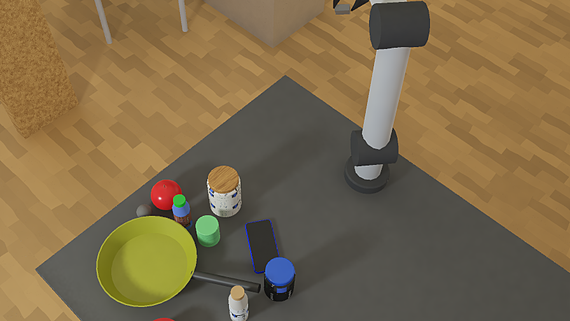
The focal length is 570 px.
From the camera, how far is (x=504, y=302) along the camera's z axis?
1407 mm

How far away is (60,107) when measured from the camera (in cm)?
254.7

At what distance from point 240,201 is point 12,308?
1122 mm

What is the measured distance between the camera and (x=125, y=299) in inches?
53.38

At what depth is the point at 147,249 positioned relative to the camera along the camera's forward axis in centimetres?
144.8

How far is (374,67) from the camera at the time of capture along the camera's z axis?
50.95 inches

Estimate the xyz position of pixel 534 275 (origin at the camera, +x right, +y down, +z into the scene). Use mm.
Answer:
(630, 290, 1451)

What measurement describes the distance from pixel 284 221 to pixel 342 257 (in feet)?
0.593

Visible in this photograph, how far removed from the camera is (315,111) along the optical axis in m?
1.736

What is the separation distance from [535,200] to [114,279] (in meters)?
1.797

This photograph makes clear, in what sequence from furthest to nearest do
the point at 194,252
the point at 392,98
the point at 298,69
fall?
the point at 298,69 → the point at 194,252 → the point at 392,98

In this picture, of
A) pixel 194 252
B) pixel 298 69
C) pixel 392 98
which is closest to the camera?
pixel 392 98

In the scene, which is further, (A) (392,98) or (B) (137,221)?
(B) (137,221)

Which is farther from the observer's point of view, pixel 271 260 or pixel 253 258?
pixel 253 258

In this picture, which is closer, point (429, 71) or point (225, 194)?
point (225, 194)

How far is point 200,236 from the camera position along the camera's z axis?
56.19 inches

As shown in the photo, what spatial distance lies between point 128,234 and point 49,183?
3.594ft

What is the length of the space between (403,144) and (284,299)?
1.368 metres

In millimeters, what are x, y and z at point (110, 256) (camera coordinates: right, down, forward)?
(-433, 239, 1421)

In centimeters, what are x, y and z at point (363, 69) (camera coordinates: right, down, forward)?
(38.6, -44.6, 282.2)

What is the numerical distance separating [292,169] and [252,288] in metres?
0.404

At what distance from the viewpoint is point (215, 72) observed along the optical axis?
9.107 feet

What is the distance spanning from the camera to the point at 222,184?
1419 millimetres
